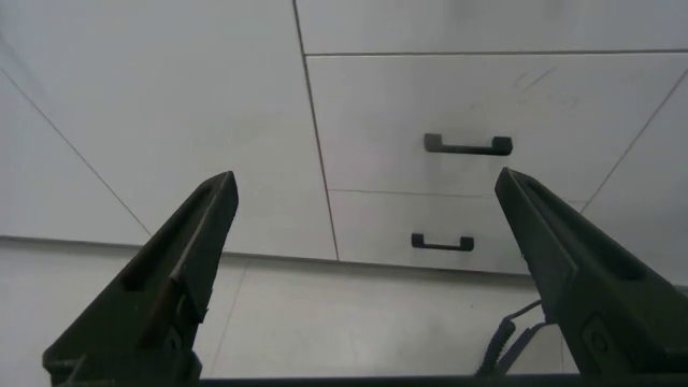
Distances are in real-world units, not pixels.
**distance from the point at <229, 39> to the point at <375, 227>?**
0.360 metres

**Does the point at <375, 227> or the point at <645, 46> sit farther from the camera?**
the point at <375, 227>

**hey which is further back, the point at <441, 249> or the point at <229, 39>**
the point at <441, 249>

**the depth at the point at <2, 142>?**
0.535 metres

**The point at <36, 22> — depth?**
0.369 metres

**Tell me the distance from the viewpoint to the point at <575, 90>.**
0.364 metres

